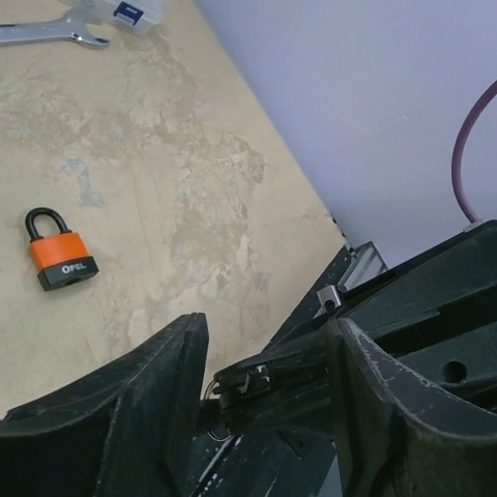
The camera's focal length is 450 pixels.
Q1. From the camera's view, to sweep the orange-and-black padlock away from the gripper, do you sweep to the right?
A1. No.

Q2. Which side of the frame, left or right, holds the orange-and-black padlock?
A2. Left.

